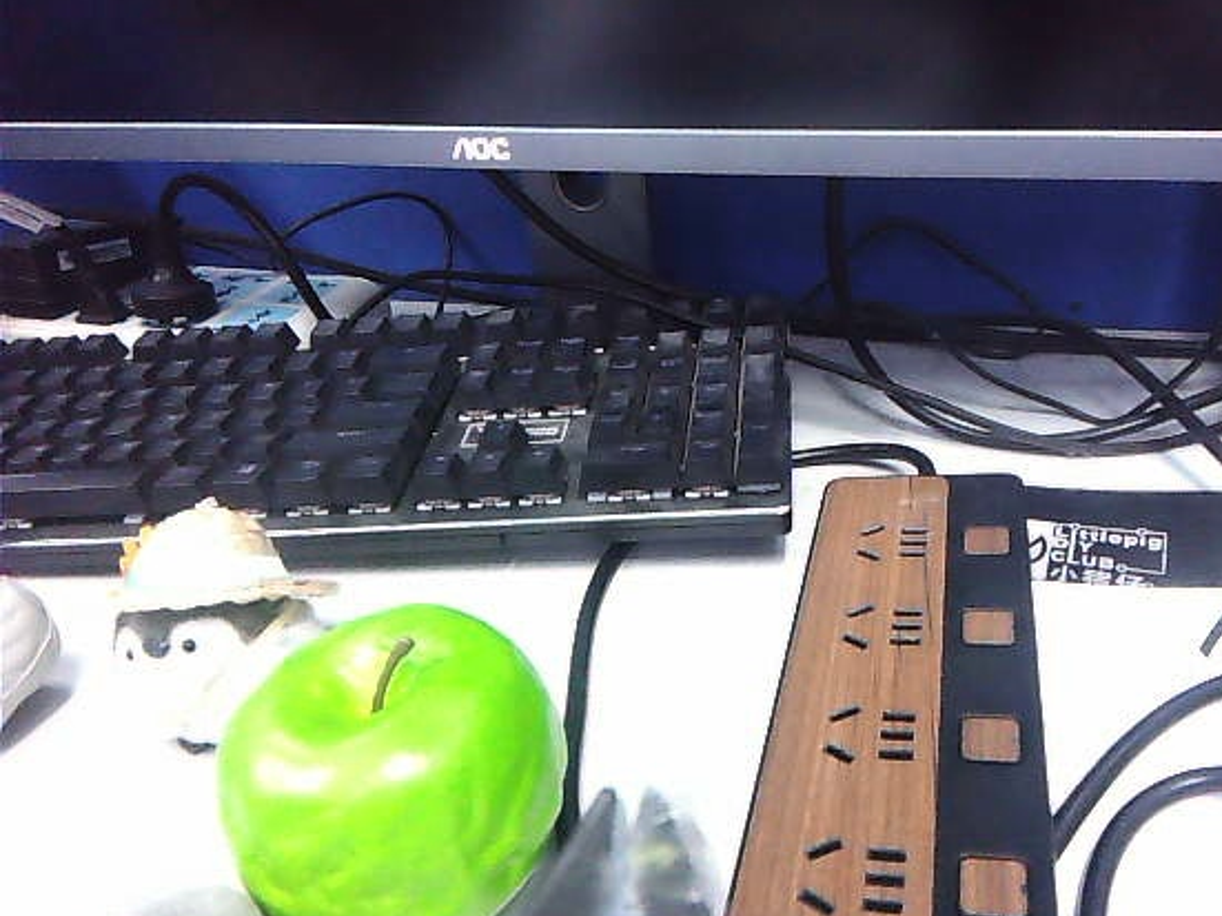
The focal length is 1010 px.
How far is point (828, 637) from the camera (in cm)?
29.3
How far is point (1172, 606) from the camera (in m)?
0.34
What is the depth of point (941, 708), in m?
0.26
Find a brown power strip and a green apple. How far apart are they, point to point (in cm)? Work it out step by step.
Brown power strip: pixel (859, 850), depth ~ 22.7 cm
Green apple: pixel (391, 768), depth ~ 21.7 cm
Offset in the image plane ~ 10.4 cm
Depth offset = 22.7 - 21.7 = 1.0 cm
Straight-line distance = sqrt(offset in the image plane**2 + depth offset**2) = sqrt(10.4**2 + 1.0**2) = 10.4 cm
